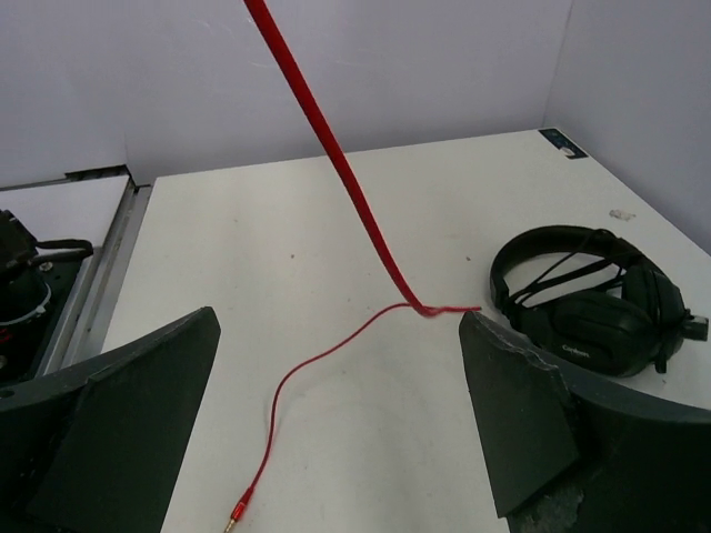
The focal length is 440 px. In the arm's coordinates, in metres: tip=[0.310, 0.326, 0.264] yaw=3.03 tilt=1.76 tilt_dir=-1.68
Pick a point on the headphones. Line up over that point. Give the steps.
Headphones: pixel (601, 332)
Where the gripper would land: below the image
Offset right in the image ≈ 0.209 m
Offset up in the image ≈ 0.144 m
Image right, in the arm's axes = (cos(yaw), sin(yaw)) = (cos(3.03), sin(3.03)) = (-0.994, 0.111)
Image up, in the arm's axes = (-sin(yaw), cos(yaw)) = (-0.111, -0.994)
Move = offset right · image right + offset up · image up = 0.209 · (-0.994, 0.111) + 0.144 · (-0.111, -0.994) = (-0.224, -0.120) m
Goal = tip + move = (0.310, 0.326) + (-0.224, -0.120) = (0.086, 0.206) m
Distance to move = √((-0.224)² + (-0.120)²) = 0.254 m
Already lined up (within 0.02 m)? 0.254 ≥ 0.02, so no
